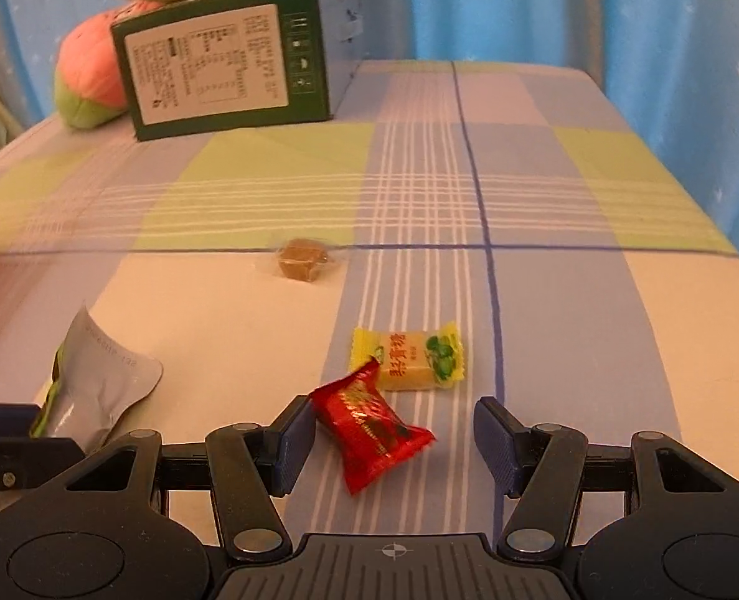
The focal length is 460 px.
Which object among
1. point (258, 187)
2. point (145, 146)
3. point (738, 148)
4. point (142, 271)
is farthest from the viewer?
point (738, 148)

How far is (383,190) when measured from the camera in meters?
0.292

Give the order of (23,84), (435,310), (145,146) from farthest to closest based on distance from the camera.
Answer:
1. (23,84)
2. (145,146)
3. (435,310)

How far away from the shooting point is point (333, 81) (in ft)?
1.266

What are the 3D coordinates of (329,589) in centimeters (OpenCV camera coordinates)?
(-0.5, 3.5, 4.9)

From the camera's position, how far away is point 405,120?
0.380 m

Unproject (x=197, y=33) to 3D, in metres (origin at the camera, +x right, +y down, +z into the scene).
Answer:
(-0.153, -0.229, 0.338)

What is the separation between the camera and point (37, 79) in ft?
3.281

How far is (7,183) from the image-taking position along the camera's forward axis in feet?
1.313

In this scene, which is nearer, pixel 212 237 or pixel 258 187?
pixel 212 237

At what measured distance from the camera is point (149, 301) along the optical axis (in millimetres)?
236

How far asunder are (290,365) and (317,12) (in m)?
0.288

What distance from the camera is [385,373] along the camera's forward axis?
17.8 centimetres

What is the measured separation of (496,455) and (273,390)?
0.106 m

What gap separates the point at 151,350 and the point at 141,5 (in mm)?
475

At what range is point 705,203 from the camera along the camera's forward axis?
0.563 meters

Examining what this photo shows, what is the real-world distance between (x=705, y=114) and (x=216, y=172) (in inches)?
25.12

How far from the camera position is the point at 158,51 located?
0.349 m

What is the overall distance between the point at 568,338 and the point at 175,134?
1.273ft

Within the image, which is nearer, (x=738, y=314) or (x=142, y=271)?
(x=738, y=314)

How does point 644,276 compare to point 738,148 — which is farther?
point 738,148

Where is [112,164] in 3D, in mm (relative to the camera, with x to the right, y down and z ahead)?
(-243, -125, 377)

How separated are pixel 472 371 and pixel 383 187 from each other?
0.153m
